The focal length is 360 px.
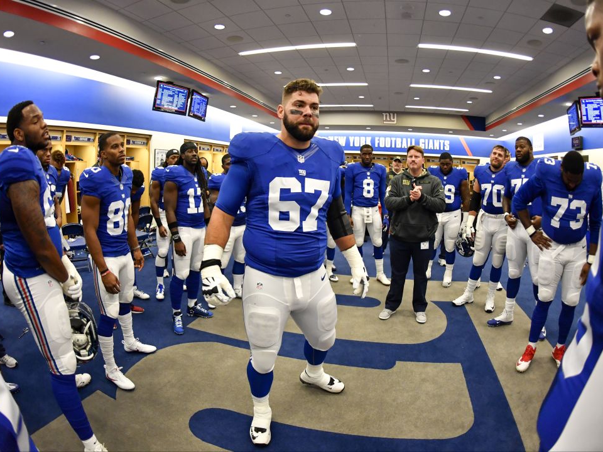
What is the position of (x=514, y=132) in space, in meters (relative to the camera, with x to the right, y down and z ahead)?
(8.89, -3.93, 15.42)

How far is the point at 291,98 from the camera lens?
5.99ft

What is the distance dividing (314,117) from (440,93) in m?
10.2

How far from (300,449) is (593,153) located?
2083 mm

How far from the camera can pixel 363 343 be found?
3.42m

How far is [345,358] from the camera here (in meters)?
3.14

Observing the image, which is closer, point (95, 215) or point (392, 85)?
point (95, 215)

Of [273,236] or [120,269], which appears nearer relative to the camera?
[273,236]

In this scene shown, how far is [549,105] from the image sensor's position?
9.16m

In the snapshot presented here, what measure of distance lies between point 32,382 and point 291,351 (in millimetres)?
2011

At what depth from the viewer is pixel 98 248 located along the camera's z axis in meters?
2.40

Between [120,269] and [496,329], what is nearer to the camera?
[120,269]

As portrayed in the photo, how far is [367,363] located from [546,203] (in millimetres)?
1820

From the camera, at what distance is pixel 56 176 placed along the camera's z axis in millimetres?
4718

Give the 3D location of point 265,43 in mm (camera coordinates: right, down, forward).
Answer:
(-679, -3356, 6542)

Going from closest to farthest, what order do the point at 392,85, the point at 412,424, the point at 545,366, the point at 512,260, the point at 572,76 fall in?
the point at 412,424
the point at 545,366
the point at 512,260
the point at 572,76
the point at 392,85

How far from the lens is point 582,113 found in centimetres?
663

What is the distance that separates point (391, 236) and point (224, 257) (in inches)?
72.1

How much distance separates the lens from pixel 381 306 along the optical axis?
440 cm

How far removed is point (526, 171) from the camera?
3.75 m

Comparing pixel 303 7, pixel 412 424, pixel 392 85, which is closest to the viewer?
pixel 412 424

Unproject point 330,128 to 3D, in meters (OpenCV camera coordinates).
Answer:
(1.22, -4.29, 15.76)

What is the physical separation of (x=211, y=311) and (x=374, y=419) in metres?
2.27
